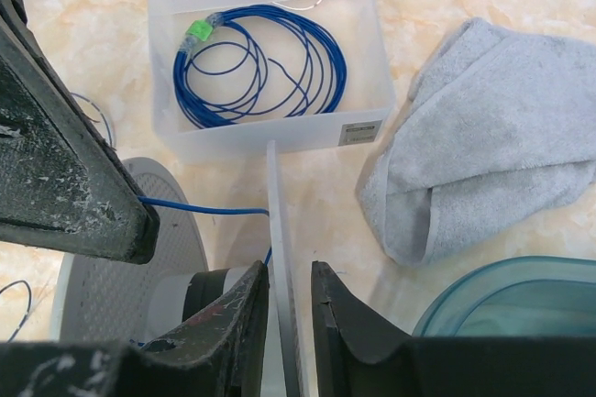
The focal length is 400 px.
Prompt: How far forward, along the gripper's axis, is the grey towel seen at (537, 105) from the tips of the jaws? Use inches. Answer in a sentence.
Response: Depth-wise, along the approach, the grey towel seen at (537, 105) lies in front of the fingers by 6.7 in.

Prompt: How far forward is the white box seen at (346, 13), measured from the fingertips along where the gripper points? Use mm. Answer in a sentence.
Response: Measured along the approach axis, the fingertips are short of the white box seen at (346, 13) by 289 mm.

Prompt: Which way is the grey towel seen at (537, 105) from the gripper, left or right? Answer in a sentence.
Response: Relative to the gripper, the grey towel seen at (537, 105) is on the right.

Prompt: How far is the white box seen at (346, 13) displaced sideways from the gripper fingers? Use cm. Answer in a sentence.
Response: Lining my fingers up with the white box seen at (346, 13) takes a sideways move of 4.5 cm right.

